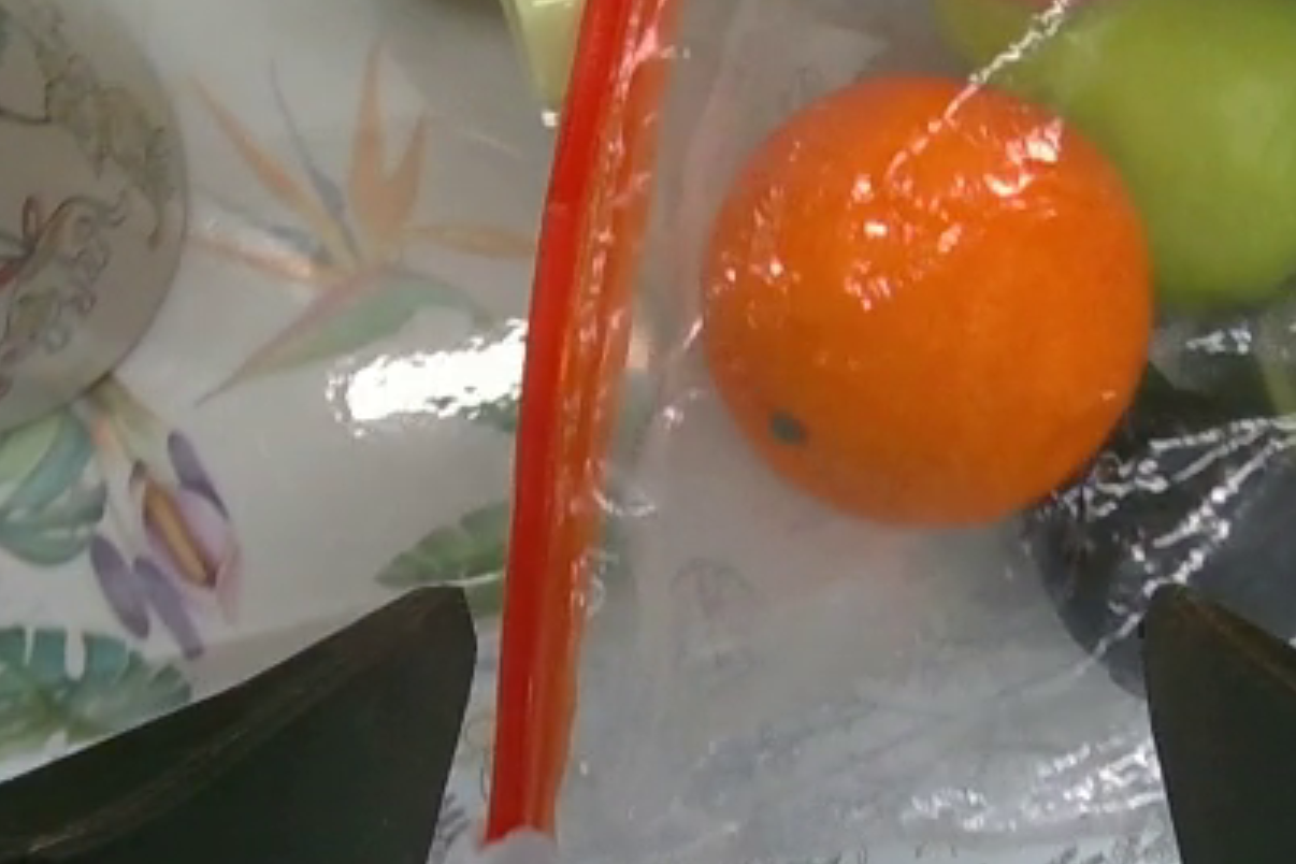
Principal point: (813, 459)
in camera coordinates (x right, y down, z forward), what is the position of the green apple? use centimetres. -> (6.9, -6.3, 21.2)
